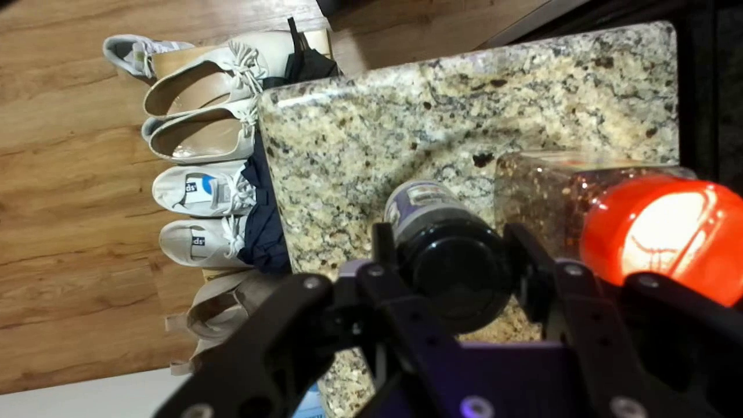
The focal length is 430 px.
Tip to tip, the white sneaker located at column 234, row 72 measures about 234 millimetres.
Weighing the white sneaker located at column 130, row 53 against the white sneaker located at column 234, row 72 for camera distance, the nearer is the white sneaker located at column 234, row 72.
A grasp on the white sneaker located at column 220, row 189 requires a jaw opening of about 78 millimetres.
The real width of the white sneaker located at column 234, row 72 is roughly 74 millimetres.
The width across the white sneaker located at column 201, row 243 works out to 78 millimetres.
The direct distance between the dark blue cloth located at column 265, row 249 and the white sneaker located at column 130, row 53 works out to 713 millimetres.
